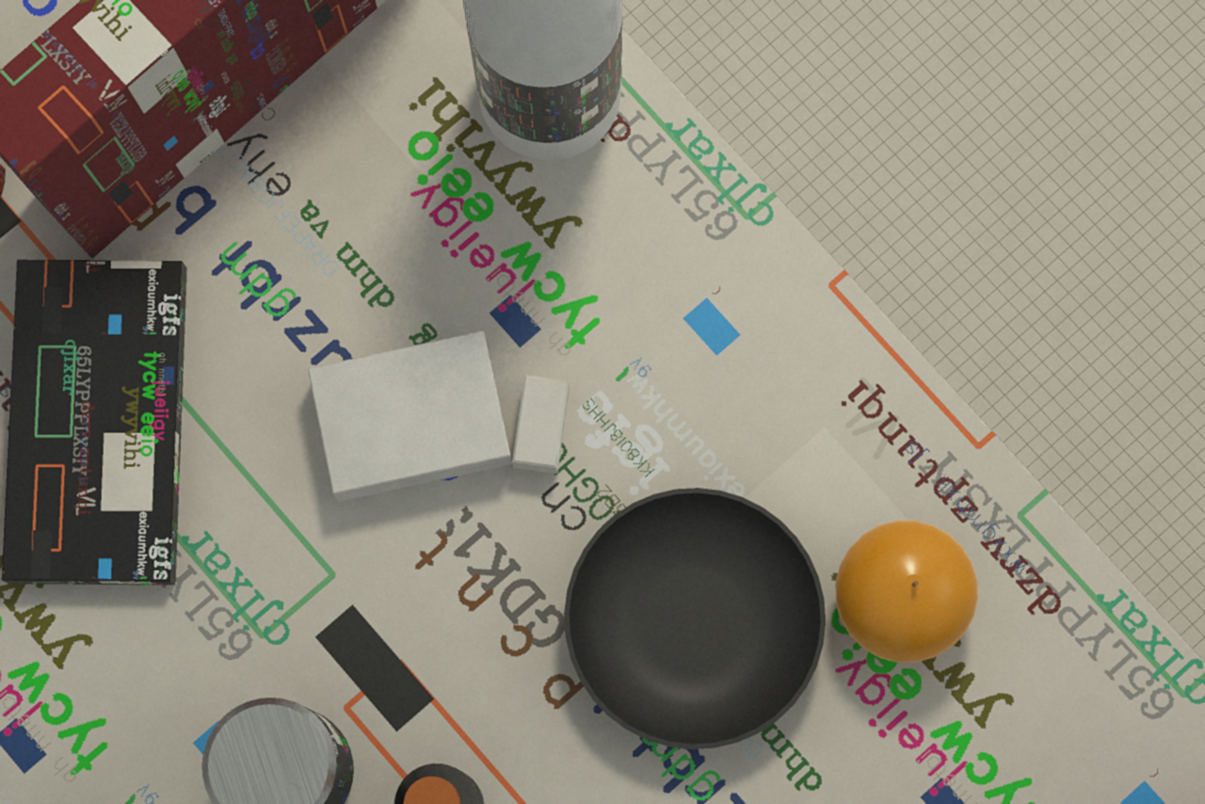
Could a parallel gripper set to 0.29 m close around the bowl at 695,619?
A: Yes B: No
A: Yes
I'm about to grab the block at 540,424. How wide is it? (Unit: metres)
0.03 m.
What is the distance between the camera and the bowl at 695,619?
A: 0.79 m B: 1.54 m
B: 1.54 m
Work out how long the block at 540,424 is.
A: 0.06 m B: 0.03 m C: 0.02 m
A: 0.06 m
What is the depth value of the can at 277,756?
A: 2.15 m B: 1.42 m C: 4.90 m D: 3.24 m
B: 1.42 m
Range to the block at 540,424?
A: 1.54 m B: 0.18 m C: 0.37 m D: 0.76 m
A: 1.54 m
